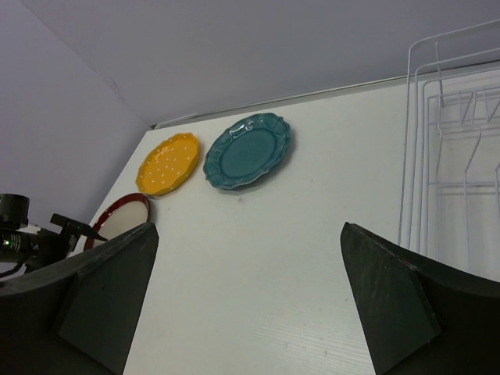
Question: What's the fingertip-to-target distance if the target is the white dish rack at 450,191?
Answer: approx 0.369 m

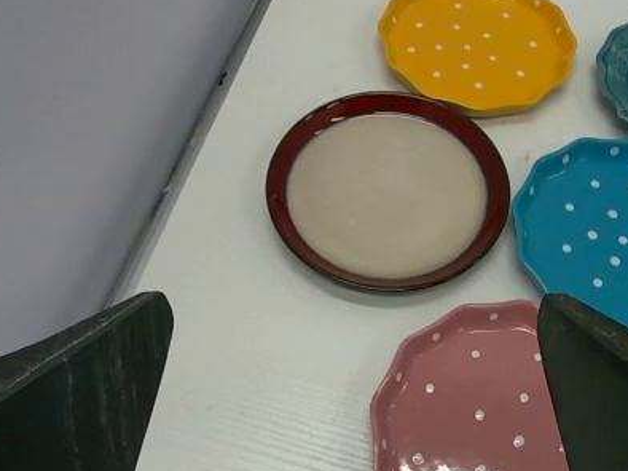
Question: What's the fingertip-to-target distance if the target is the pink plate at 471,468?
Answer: approx 0.315 m

